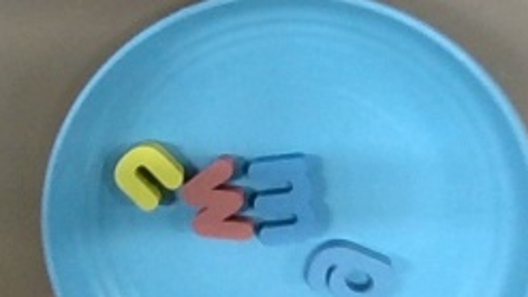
Given a maximum jaw aperture of 0.5 in, is the yellow letter @ 148,178 narrow enough to be grasped between the jaws?
Answer:
no
Must the yellow letter @ 148,178 go left or right to be in the horizontal centre of the picture?
Answer:
right
So if the red letter @ 219,199 were to go to where the yellow letter @ 148,178 is, what's that move in the camera's left/right, up/down and forward/back? Use inches.
Answer:
1.2 in to the left / 0.3 in up / 0.1 in forward
